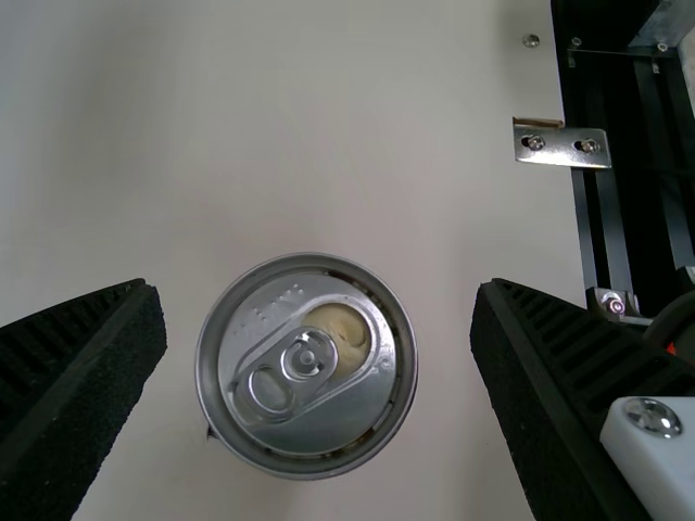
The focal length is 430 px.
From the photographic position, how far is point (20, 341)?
84 millimetres

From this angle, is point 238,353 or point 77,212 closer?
point 238,353

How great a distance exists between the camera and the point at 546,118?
32.1 centimetres

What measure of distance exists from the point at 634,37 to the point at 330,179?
287 mm

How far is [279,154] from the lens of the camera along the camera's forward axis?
0.995 ft

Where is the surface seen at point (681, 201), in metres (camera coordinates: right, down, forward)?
(0.240, -0.038, 0.302)

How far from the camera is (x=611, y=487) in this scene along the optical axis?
60mm

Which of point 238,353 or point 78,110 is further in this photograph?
point 78,110

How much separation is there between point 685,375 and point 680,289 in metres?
0.26

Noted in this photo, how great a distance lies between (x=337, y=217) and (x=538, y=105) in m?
0.18

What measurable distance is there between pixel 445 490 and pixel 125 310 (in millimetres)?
204

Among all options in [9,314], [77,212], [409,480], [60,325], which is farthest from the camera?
[77,212]

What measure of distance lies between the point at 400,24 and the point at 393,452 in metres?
0.32

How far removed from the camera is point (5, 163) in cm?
29.5

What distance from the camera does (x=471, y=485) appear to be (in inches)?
9.13

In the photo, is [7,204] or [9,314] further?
[7,204]

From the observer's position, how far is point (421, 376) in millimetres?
252

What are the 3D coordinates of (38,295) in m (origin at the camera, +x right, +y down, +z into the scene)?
(-0.194, 0.026, 0.263)

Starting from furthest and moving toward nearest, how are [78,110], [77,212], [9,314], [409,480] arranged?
[78,110] → [77,212] → [9,314] → [409,480]

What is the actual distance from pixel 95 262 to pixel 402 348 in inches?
8.01

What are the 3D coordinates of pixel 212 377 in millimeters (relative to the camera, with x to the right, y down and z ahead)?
(-79, 73, 248)

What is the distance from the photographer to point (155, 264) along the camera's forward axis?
0.893 ft

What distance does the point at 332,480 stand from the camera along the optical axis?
231 millimetres
